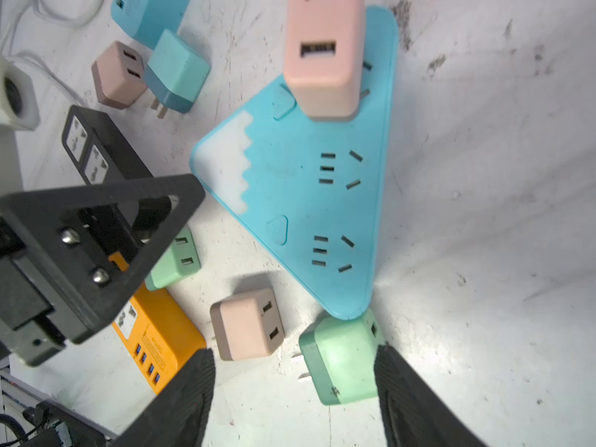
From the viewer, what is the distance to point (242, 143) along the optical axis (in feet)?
0.478

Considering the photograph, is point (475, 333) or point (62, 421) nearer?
point (475, 333)

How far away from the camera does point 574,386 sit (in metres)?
0.125

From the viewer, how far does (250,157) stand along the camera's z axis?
0.145m

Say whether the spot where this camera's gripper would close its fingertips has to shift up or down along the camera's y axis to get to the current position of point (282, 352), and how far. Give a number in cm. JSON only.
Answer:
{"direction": "down", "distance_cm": 4.6}

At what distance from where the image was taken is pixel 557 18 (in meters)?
0.117

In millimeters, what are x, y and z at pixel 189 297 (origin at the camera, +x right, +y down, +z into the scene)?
(-103, 65, 239)

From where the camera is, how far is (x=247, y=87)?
195 millimetres

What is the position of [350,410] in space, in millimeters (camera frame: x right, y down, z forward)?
(36, 119, 176)

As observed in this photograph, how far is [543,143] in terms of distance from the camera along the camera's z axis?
12.3cm

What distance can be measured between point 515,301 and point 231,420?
230mm

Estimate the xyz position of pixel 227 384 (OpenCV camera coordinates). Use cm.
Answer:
(-6.2, 13.3, 22.5)

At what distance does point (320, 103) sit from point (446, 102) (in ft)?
0.258

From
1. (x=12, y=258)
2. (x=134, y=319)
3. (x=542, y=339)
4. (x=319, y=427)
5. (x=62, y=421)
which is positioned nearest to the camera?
(x=12, y=258)

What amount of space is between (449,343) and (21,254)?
0.694 ft

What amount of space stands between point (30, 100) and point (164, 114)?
0.089m

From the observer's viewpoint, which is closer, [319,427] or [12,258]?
[12,258]

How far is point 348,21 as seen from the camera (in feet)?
0.274

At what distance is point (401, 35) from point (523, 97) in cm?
7.1

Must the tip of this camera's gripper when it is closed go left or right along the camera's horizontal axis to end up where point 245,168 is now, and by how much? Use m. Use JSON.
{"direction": "left", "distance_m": 0.027}

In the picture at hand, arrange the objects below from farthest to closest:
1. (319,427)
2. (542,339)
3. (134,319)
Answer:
(134,319), (319,427), (542,339)

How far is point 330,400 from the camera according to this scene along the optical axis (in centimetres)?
15.2

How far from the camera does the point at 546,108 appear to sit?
0.121m

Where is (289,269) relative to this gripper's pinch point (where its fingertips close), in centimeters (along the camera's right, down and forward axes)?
(-0.1, -2.3, 5.0)

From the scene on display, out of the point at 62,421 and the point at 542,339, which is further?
the point at 62,421

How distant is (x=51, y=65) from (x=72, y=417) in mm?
475

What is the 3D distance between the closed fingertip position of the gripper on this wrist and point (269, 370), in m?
0.126
